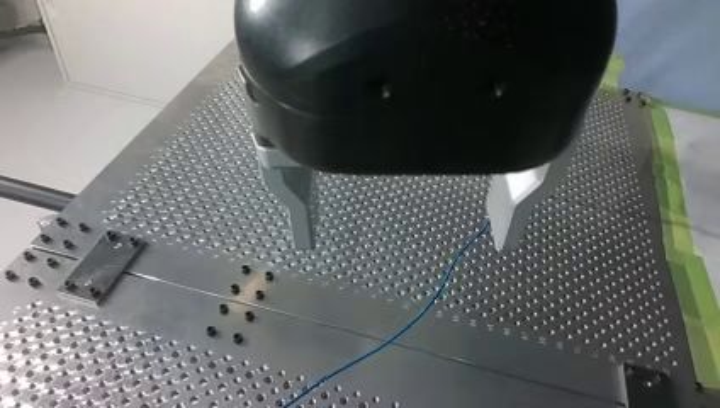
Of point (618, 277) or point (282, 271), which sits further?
point (618, 277)

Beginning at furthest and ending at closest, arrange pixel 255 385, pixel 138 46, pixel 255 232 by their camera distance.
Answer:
pixel 138 46, pixel 255 232, pixel 255 385

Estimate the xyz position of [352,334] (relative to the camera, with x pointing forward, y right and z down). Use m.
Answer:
(0.574, -0.015, 0.126)

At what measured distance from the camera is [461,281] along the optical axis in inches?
25.38

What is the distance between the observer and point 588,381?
0.562 m

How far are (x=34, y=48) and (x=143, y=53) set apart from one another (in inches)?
27.97

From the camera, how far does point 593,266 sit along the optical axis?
685 mm

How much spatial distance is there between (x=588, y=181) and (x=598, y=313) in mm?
264

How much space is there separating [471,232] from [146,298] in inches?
16.39

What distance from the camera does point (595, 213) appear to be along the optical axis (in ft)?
2.503

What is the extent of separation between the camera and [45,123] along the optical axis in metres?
1.859

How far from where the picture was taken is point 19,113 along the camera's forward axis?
1886mm

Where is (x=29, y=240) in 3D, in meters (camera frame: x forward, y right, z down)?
(1.556, -1.010, 0.061)

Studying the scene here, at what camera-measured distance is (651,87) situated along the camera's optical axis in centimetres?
107.8

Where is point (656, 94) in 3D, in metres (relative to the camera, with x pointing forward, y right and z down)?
(1.086, 0.609, -0.264)

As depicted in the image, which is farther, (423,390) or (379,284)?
(379,284)

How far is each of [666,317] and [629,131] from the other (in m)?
0.418

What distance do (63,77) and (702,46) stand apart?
2115mm

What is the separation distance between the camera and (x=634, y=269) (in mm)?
689

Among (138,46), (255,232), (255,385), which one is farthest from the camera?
(138,46)

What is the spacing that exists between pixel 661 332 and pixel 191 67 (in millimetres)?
1698

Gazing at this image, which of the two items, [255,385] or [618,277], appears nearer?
[255,385]

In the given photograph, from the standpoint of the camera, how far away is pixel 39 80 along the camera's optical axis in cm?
202.9
